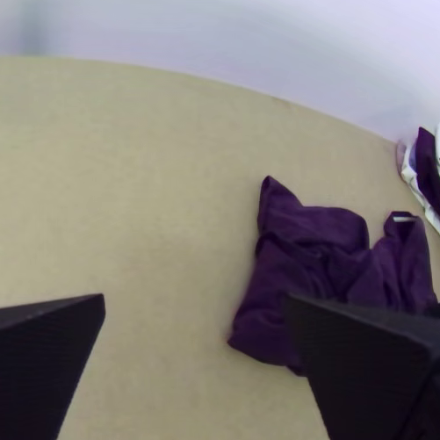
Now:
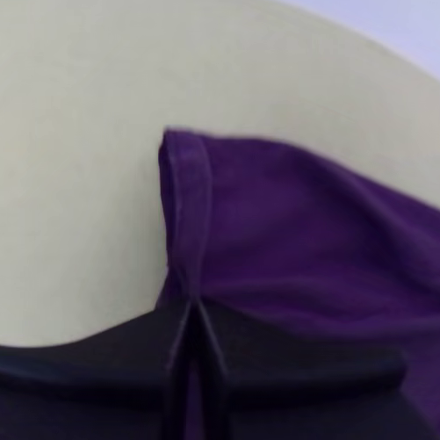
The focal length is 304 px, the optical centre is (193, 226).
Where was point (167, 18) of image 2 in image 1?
[145, 99]
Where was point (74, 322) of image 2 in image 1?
[116, 266]
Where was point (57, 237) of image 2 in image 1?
[101, 221]
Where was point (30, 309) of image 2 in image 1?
[87, 261]
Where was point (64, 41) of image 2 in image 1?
[85, 112]
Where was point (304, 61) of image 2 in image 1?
[229, 121]
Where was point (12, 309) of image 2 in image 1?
[75, 263]
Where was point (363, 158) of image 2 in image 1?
[270, 174]
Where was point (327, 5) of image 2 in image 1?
[246, 78]
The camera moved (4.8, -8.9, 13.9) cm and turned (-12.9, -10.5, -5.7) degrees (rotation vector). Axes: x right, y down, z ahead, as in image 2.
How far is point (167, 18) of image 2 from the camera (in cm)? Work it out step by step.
Match in image 1: (145, 99)
Lens distortion: too large to triangulate
Estimated depth ≈ 22.4 cm
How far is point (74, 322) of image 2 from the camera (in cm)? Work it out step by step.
Match in image 1: (116, 266)
Lens distortion: too large to triangulate
Estimated depth ≈ 16.2 cm
